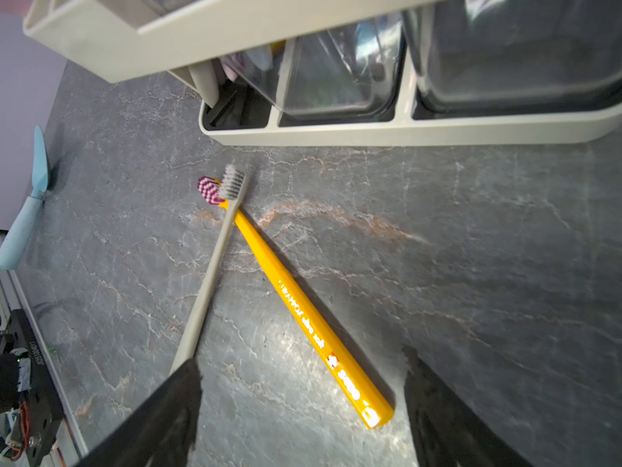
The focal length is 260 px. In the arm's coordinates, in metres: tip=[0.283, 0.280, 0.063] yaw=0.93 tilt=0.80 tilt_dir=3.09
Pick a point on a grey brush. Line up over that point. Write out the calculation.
Grey brush: pixel (208, 278)
Going straight down, the gripper lands at: (345, 348)
Gap right in the picture ≈ -0.100 m
Gap up in the picture ≈ 0.032 m
Picture right, in the arm's axes = (cos(yaw), sin(yaw)) = (cos(0.93), sin(0.93)) = (0.598, 0.802)
Picture up, in the arm's axes = (-sin(yaw), cos(yaw)) = (-0.802, 0.598)
Move = gap right × picture right + gap up × picture up = -0.100 × (0.598, 0.802) + 0.032 × (-0.802, 0.598) = (-0.085, -0.061) m
New position = tip + move = (0.283, 0.280) + (-0.085, -0.061) = (0.198, 0.219) m
Length of the move = √((-0.085)² + (-0.061)²) = 0.105 m
Lined up to begin with (within 0.02 m)? 0.105 ≥ 0.02, so no
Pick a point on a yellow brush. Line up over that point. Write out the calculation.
Yellow brush: pixel (288, 290)
Going straight down, the gripper lands at: (345, 348)
Gap right in the picture ≈ -0.034 m
Gap up in the picture ≈ 0.026 m
Picture right, in the arm's axes = (cos(yaw), sin(yaw)) = (cos(0.93), sin(0.93)) = (0.598, 0.802)
Picture up, in the arm's axes = (-sin(yaw), cos(yaw)) = (-0.802, 0.598)
Move = gap right × picture right + gap up × picture up = -0.034 × (0.598, 0.802) + 0.026 × (-0.802, 0.598) = (-0.041, -0.012) m
New position = tip + move = (0.283, 0.280) + (-0.041, -0.012) = (0.242, 0.268) m
Length of the move = √((-0.041)² + (-0.012)²) = 0.043 m
Lined up to begin with (within 0.02 m)? 0.043 ≥ 0.02, so no
